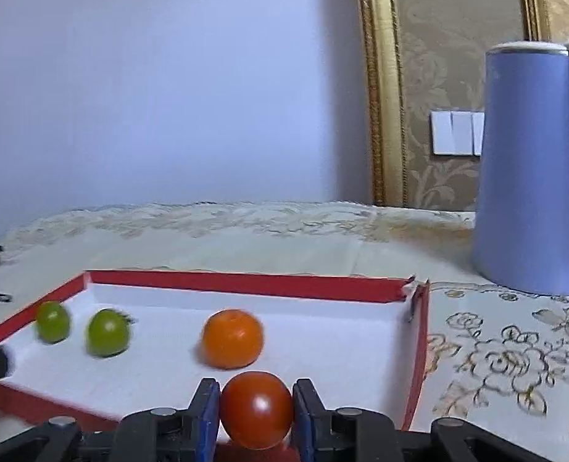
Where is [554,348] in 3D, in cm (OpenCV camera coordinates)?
(20.1, 8.0, 29.0)

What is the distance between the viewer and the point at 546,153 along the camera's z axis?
1.173 feet

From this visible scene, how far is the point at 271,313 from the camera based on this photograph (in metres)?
0.377

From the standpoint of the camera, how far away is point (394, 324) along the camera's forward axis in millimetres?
346

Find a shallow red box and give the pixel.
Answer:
(415,356)

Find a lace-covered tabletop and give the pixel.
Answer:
(539, 363)

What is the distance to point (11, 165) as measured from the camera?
3.810 feet

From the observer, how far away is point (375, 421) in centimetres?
9.1

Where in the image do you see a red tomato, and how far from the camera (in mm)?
[258, 410], 117 mm

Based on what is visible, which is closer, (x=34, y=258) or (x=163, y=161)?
(x=34, y=258)

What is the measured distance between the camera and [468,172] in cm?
91.8

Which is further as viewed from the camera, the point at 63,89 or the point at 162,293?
the point at 63,89

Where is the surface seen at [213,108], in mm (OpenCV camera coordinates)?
(-162, -289, 1051)

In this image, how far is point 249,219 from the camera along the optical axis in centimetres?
69.3

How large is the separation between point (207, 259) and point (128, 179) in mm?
680

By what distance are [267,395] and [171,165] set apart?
40.76 inches

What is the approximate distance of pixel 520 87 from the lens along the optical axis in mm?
361

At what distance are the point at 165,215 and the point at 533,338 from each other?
2.029ft

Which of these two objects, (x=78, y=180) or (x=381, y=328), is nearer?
(x=381, y=328)

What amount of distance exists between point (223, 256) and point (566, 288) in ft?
1.240
